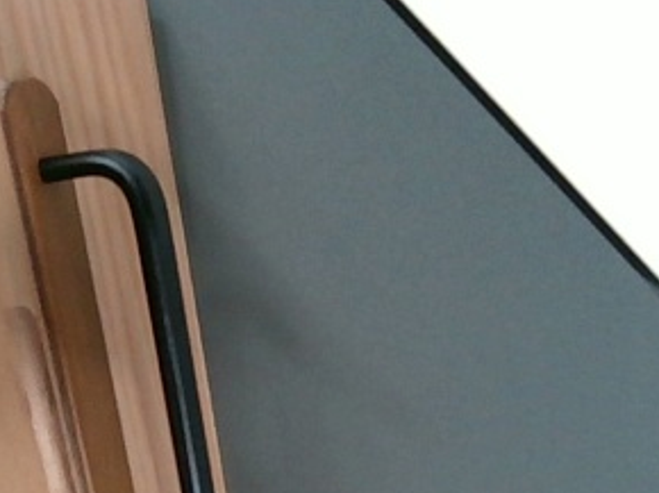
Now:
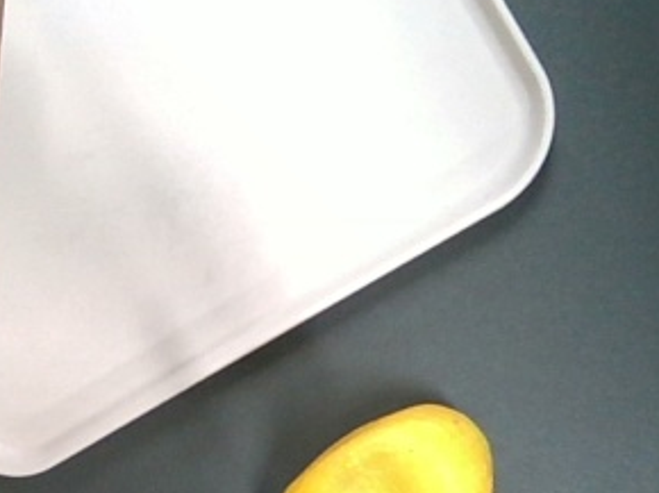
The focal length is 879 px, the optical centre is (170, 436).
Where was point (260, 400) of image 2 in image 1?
out of view
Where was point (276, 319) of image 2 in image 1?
out of view
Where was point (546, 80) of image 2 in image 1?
out of view
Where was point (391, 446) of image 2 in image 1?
out of view
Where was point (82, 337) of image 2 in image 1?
out of view
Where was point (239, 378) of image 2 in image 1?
out of view
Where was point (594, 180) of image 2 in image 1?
out of view
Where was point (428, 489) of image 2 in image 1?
out of view
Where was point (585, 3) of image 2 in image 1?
out of view
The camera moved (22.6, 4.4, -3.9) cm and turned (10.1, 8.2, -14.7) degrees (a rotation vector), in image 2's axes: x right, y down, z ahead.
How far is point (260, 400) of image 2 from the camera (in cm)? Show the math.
Same point in image 1: out of view, so can't triangulate
Estimated depth ≈ 35.2 cm
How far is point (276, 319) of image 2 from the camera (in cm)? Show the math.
Same point in image 1: out of view, so can't triangulate
Estimated depth ≈ 34.4 cm
